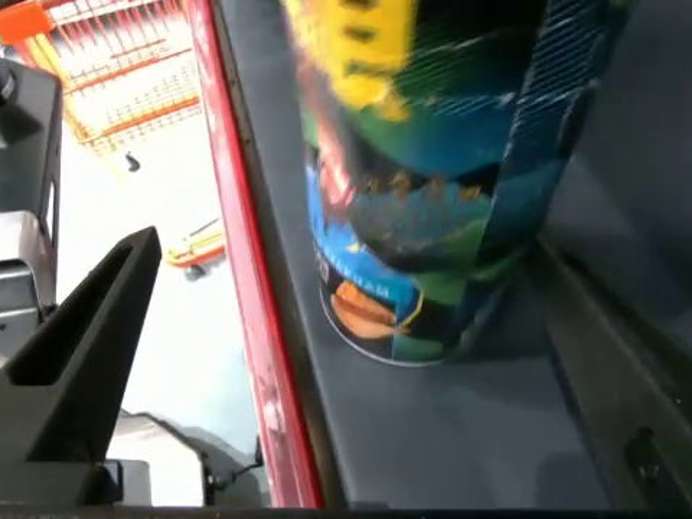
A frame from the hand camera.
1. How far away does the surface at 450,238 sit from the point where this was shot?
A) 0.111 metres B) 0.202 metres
A)
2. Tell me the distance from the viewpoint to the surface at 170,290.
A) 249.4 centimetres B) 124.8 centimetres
B)
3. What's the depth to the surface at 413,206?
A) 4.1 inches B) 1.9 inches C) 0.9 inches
A)
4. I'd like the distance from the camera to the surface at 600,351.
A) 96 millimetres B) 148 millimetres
A)
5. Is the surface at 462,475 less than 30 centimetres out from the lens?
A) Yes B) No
A)
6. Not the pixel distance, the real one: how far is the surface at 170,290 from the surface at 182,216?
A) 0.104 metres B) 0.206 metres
B)
